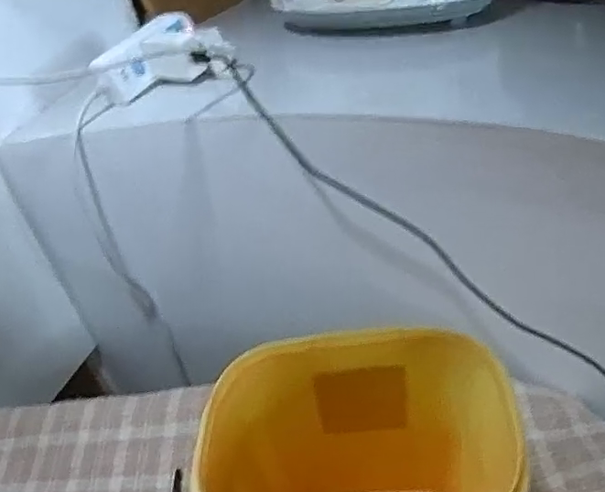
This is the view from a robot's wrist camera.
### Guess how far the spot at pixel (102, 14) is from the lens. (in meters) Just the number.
0.675

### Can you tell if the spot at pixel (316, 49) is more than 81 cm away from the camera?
No.

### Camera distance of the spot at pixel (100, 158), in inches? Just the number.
19.9

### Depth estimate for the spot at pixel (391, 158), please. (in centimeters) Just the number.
39.4

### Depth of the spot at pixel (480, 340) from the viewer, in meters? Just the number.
0.456

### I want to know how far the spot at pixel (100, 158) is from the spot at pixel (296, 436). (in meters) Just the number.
0.336

